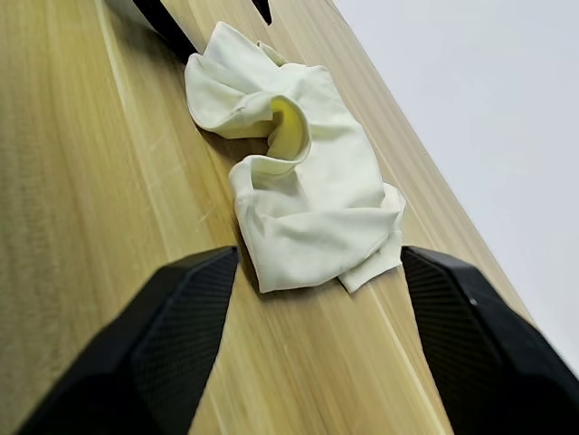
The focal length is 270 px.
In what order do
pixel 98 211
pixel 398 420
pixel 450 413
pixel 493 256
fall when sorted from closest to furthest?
1. pixel 450 413
2. pixel 98 211
3. pixel 398 420
4. pixel 493 256

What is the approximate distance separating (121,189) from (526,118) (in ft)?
2.15

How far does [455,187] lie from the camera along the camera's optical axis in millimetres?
598

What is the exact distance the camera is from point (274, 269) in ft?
0.59

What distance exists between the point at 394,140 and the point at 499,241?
296 mm

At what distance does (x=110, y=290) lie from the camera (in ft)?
0.45

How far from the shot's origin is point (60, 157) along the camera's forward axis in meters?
0.15

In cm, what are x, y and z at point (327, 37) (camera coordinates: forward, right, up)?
(57.6, 7.0, 40.9)

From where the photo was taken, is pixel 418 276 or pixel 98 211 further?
pixel 98 211

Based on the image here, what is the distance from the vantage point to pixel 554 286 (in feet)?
1.69

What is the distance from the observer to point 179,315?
0.06m

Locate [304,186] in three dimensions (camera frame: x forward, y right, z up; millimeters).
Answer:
(241, 9, 41)

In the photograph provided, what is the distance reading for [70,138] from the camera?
0.16 metres

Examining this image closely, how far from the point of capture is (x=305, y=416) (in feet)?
0.55

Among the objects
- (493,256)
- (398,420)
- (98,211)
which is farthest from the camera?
(493,256)

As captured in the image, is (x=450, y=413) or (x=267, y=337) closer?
(x=450, y=413)

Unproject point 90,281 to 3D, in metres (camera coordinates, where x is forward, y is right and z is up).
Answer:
(0.132, -0.098, -0.023)

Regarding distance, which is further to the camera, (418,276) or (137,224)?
(137,224)

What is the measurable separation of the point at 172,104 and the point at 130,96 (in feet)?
0.10

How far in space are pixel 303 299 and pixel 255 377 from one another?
0.07 m

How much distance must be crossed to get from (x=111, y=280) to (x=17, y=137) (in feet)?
0.30

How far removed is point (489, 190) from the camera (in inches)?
21.96

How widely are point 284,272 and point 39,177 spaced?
0.14 metres
